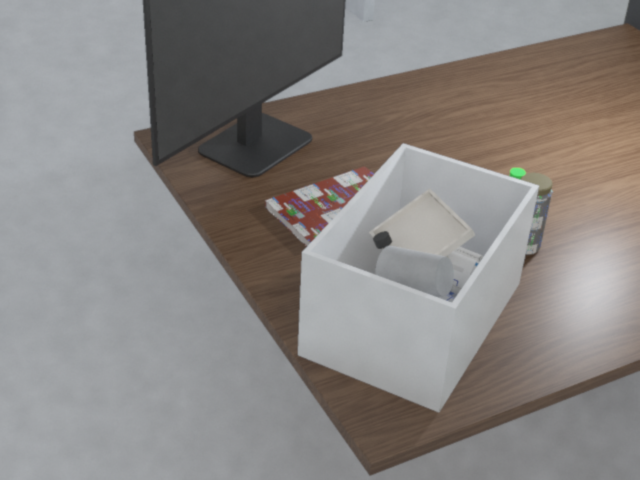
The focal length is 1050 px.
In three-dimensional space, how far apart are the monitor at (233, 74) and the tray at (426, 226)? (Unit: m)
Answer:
0.59
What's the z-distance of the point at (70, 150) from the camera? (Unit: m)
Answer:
3.68
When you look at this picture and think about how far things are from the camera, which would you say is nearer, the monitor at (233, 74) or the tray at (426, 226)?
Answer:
tray
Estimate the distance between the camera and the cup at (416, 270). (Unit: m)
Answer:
1.61
